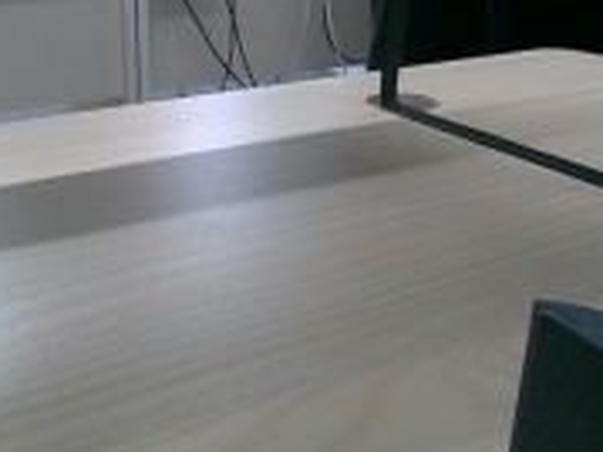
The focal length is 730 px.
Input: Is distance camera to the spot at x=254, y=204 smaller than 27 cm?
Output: no
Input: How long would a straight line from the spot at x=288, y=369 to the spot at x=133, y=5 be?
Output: Roughly 121.6 cm in a straight line.
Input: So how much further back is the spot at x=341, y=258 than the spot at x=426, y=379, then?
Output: About 8.8 cm.
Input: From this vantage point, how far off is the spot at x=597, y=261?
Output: 37.4 cm or so.
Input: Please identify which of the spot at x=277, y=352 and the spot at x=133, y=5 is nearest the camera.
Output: The nearer one is the spot at x=277, y=352.
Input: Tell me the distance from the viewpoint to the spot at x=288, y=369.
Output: Approximately 26.6 cm.
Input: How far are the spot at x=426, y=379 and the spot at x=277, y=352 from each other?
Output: They're about 5.3 cm apart.
